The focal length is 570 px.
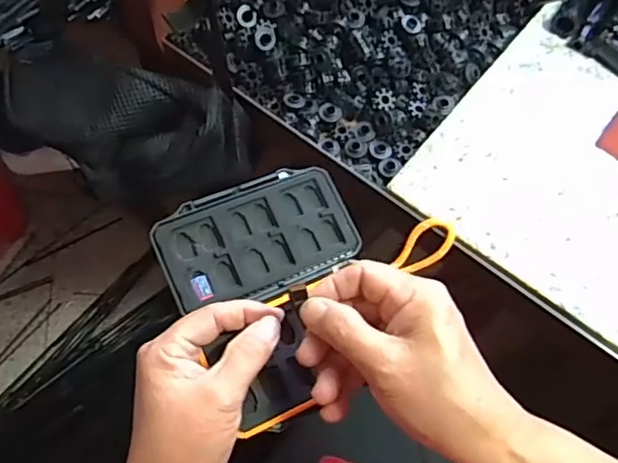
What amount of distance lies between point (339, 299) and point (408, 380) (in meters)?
0.062

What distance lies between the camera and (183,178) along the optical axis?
0.481 metres

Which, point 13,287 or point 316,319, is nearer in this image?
point 316,319

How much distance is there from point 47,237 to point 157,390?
1.125m

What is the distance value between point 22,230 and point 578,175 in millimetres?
1190

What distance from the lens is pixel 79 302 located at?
120.5 cm

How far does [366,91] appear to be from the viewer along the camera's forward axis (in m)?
0.495

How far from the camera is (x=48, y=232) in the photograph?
1300mm

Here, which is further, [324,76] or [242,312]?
[324,76]

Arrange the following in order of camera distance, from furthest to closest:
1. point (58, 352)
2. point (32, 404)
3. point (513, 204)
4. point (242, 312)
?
1. point (58, 352)
2. point (32, 404)
3. point (513, 204)
4. point (242, 312)

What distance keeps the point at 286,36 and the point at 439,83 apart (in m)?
0.139

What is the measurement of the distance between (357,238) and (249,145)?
18.5 centimetres

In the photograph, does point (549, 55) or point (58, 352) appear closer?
point (549, 55)

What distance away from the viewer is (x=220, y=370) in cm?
30.4

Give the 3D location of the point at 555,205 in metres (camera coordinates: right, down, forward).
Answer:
(0.193, -0.021, 0.447)

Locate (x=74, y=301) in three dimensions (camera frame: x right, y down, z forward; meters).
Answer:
(-0.494, 0.148, 1.206)

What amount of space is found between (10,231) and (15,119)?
2.910ft

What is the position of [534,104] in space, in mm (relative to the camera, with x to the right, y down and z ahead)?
(193, -109, 492)

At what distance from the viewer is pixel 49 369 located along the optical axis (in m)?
1.132

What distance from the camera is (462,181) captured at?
1.480 feet

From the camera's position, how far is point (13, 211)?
4.167 ft

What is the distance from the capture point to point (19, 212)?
1274 mm

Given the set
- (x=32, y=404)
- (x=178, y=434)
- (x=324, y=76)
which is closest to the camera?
(x=178, y=434)
